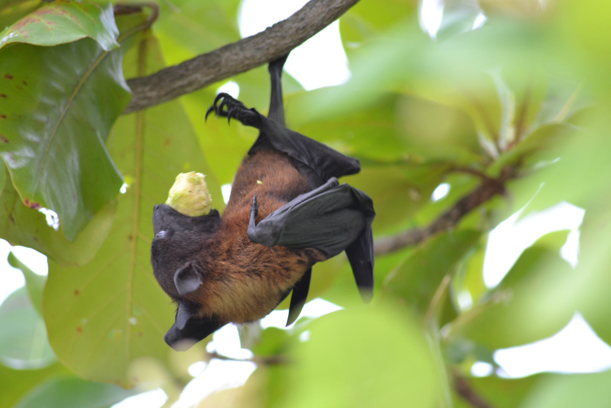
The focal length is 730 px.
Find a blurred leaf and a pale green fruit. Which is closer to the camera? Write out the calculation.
Blurred leaf: at (122, 266), depth ≈ 68.7 cm
Pale green fruit: at (190, 195), depth ≈ 54.8 cm
Comparison: 54.8 < 68.7
Closer to the camera: pale green fruit
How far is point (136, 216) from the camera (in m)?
0.69
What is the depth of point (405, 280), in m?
0.73
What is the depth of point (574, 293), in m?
0.27
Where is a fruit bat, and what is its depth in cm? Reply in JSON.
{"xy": [263, 228], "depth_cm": 51.7}
